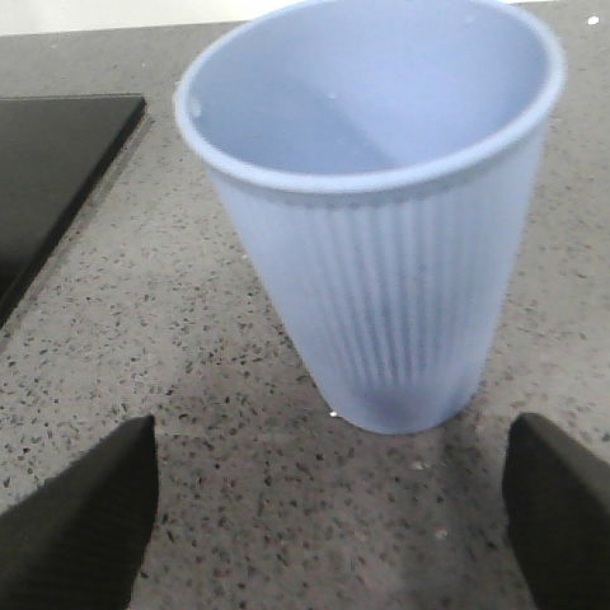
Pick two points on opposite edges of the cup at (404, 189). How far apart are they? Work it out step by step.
Actual span: about 7.0 cm
Opposite edges: (256, 270), (551, 111)
Span in the image = sqrt((551 - 256)^2 + (270 - 111)^2) = 335 px
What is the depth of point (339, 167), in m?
0.190
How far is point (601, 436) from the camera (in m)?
0.185
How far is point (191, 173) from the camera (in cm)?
31.1
